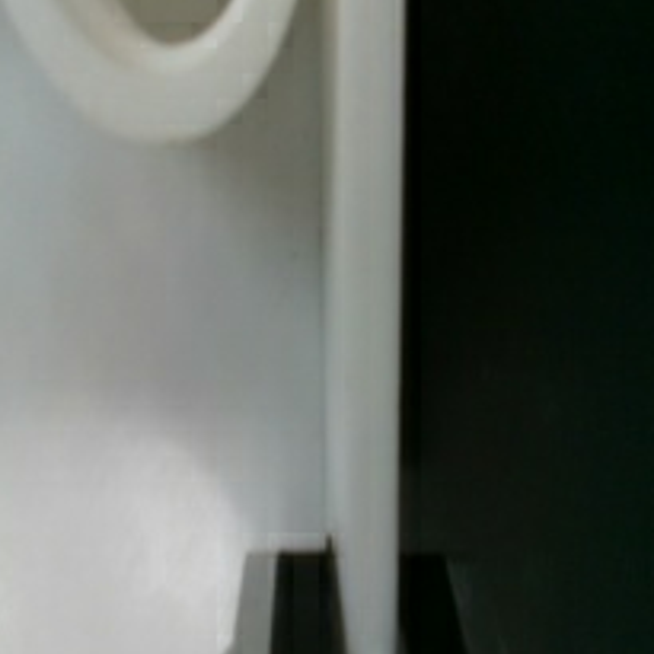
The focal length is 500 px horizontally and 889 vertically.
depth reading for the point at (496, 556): 11 cm.
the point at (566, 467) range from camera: 11 cm.
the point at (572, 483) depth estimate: 11 cm.
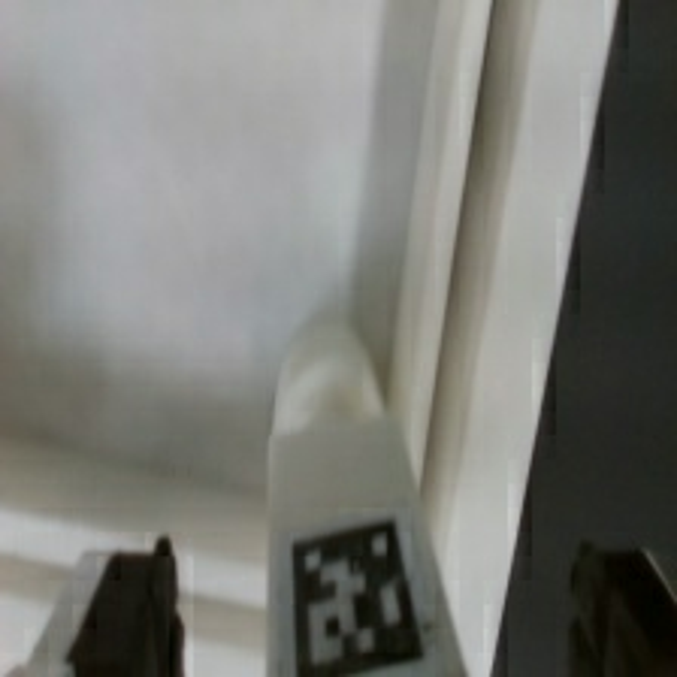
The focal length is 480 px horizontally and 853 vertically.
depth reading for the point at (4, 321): 14 cm.
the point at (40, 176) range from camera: 14 cm.
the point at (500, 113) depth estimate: 13 cm.
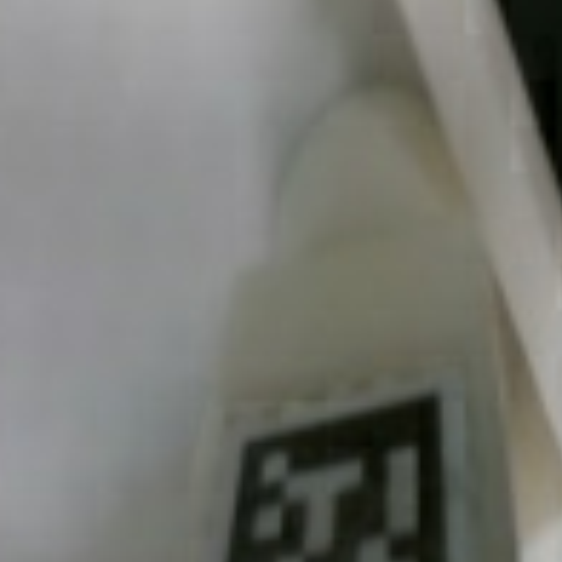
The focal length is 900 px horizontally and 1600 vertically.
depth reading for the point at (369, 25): 13 cm.
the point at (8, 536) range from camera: 16 cm.
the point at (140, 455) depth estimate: 15 cm.
